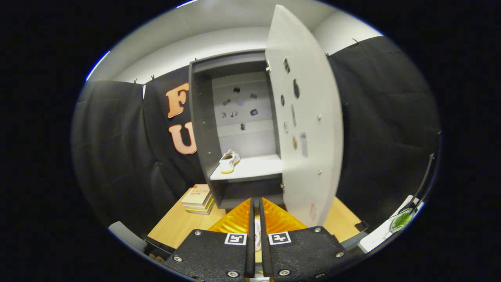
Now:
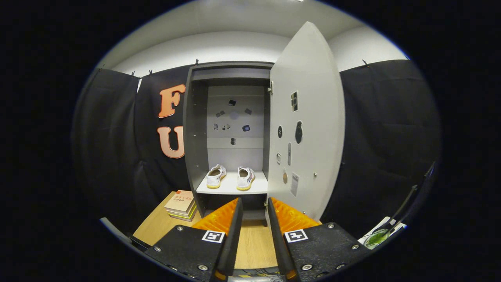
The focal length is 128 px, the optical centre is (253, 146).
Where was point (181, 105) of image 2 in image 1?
[187, 101]
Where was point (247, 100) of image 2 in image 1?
[251, 86]
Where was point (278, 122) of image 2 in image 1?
[279, 93]
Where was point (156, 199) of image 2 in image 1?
[173, 196]
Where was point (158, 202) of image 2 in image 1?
[175, 199]
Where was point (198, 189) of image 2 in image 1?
[212, 176]
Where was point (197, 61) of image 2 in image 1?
[196, 59]
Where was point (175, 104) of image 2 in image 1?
[182, 102]
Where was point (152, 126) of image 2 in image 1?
[163, 127]
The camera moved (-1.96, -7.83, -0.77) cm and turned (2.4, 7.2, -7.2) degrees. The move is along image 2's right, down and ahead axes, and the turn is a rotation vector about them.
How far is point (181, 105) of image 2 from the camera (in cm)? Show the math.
Same point in image 1: (187, 101)
Lens distortion: too large to triangulate
Estimated depth ~ 85.9 cm
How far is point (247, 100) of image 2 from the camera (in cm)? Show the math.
Same point in image 1: (251, 86)
Lens distortion: too large to triangulate
Estimated depth ~ 75.2 cm
